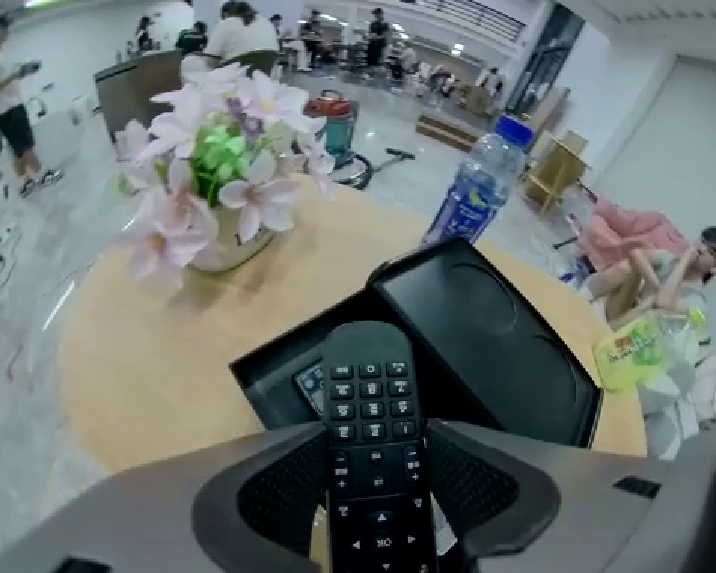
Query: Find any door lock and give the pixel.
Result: I don't see the door lock anywhere in the frame.
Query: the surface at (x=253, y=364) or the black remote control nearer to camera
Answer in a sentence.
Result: The black remote control is nearer the lens.
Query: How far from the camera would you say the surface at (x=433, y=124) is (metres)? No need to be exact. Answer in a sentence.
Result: That's 2.75 meters.
